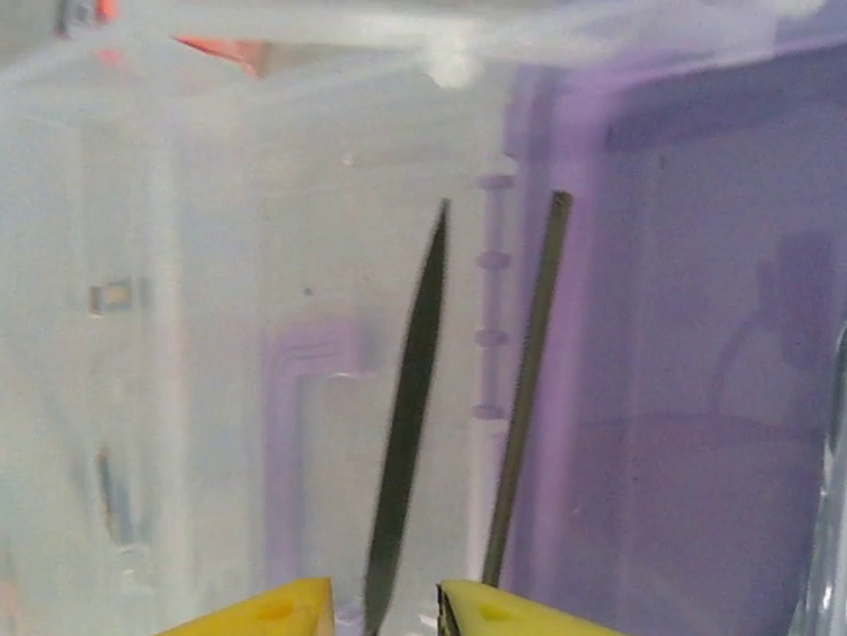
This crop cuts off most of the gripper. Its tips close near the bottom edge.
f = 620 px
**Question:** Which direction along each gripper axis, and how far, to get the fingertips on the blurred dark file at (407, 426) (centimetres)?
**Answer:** Right: 0.5 centimetres / up: 0.6 centimetres / forward: 4.4 centimetres

